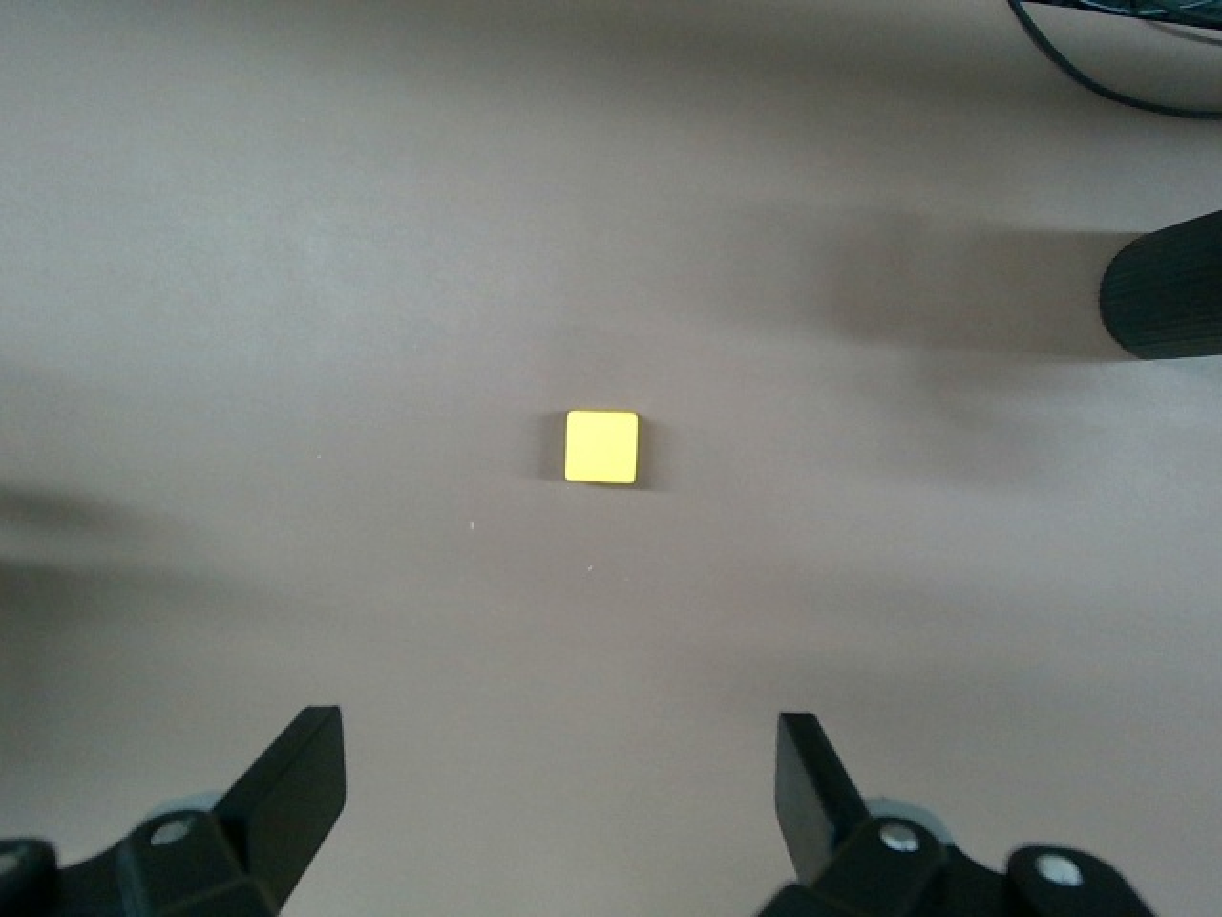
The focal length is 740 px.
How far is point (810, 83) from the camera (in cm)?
54.3
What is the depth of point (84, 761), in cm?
60.5
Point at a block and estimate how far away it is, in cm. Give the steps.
Pixel: (602, 447)
Edge pixels: (566, 445), (639, 448)
Apparent size = sqrt((639 - 566)**2 + (448 - 445)**2) = 73 px
True size ~ 5.1 cm
Depth = focal length * true size / apparent size = 740 * 5.1 / 73 = 51.7 cm
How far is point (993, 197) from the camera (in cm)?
55.0
